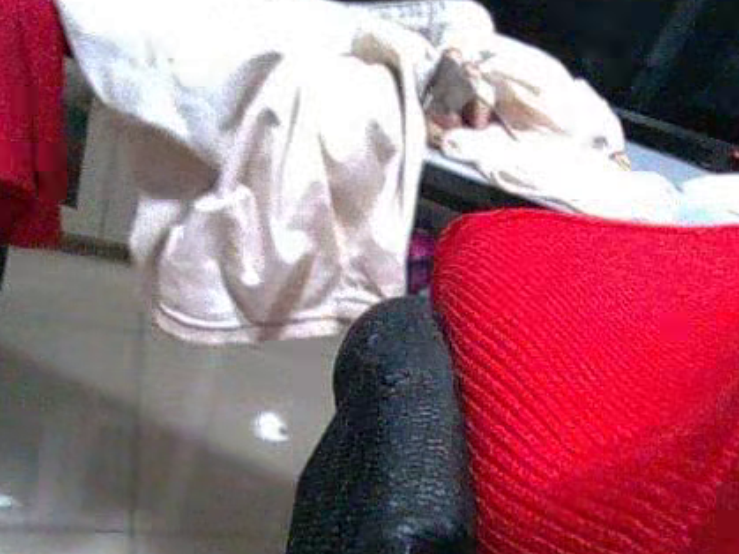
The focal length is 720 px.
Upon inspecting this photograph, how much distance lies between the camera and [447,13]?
0.68 meters

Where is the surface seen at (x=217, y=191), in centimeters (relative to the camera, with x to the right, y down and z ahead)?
(-9.6, -5.3, 45.0)

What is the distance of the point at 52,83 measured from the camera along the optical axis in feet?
1.75

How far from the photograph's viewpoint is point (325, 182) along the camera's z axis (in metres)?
0.49

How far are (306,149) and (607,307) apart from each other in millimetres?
420

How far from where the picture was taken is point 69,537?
3.110 ft

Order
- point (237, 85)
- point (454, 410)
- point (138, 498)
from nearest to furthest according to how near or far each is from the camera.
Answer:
point (454, 410)
point (237, 85)
point (138, 498)

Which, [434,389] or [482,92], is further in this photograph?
[482,92]

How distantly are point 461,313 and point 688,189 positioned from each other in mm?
823

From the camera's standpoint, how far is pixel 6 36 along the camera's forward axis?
1.733 feet

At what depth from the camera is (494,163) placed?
0.52m

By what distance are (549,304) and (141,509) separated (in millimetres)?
1075

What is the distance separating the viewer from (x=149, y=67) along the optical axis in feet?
1.52

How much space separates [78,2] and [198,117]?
13.7 cm

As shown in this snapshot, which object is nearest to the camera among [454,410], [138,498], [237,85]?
[454,410]

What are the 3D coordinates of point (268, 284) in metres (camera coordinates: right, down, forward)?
(-0.068, 0.007, 0.479)

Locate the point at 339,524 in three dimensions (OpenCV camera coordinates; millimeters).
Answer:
(-2, 20, 56)

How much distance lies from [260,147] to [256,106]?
0.98 inches

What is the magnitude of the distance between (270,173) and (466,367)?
0.40 metres

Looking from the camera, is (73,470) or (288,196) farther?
(73,470)

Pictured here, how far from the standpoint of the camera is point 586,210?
1.615 feet

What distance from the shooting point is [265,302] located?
0.49 metres
